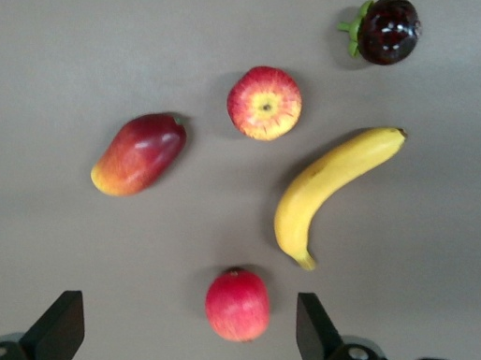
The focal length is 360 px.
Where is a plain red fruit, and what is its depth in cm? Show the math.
Location: (239, 304)
Opposite edges: (204, 304), (269, 304)
Apparent size = 269 - 204 = 65 px
True size ≈ 7.6 cm
Distance = focal length * true size / apparent size = 360 * 7.6 / 65 = 42.1 cm
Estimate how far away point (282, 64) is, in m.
0.396
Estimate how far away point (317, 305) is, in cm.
13.8
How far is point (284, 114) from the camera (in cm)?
34.6
